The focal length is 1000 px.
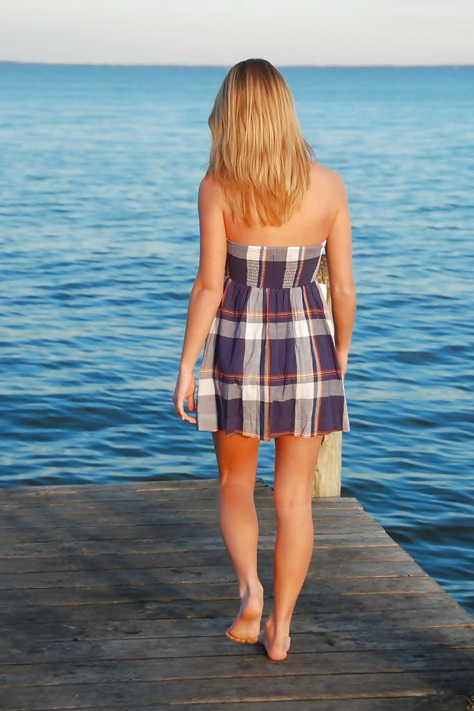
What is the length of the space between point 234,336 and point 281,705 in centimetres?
121

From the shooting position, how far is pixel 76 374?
34.7 ft

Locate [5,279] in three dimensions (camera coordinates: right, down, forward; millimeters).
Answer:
(-3582, -1171, 15398)

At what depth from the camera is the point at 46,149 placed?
129 feet

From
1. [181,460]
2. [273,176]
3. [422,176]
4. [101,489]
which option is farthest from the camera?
[422,176]

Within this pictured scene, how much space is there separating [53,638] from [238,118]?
2.00 meters

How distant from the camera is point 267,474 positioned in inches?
324

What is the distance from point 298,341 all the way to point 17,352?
8609 mm

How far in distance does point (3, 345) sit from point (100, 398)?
8.01 ft

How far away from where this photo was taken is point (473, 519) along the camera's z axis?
745cm

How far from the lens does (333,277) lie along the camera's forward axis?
3371 millimetres

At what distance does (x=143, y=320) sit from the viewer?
13031 mm

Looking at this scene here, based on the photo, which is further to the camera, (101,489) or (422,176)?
(422,176)

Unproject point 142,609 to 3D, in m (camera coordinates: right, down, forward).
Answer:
(-0.37, 1.01, 3.95)

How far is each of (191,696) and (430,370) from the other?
8097 millimetres

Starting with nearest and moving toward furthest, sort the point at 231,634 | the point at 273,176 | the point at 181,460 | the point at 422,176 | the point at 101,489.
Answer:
the point at 273,176, the point at 231,634, the point at 101,489, the point at 181,460, the point at 422,176

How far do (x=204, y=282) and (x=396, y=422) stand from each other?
20.5ft

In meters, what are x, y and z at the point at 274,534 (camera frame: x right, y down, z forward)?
(0.18, 0.84, 4.70)

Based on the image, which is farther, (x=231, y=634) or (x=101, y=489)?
(x=101, y=489)

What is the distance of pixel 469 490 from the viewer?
26.0 feet

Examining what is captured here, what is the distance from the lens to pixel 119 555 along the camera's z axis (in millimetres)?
4469

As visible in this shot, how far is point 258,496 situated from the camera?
5.15 meters

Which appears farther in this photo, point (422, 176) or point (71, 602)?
point (422, 176)
